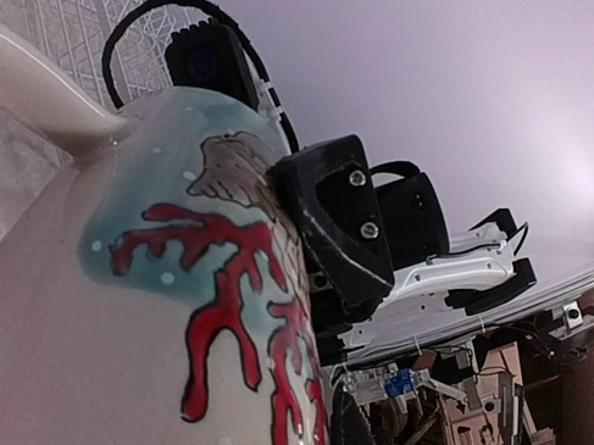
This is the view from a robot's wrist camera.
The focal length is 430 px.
### Point [394, 427] is less than 8000 millimeters from camera, true? Write 1 for yes and 0 for no.
1

### Is point [573, 78] nearer the camera than point [212, 66] is? Write 1 for yes and 0 for no.
0

### Which one is more distant from the lens: point [467, 115] or point [203, 29]?
Point [467, 115]

### How far away from the viewer does point [411, 344] sit?
Approximately 927 millimeters

### Camera distance of point [309, 74]?
Approximately 710 millimeters

### Give me the direct distance from point [573, 78] to point [394, 427].
Approximately 3601 millimeters

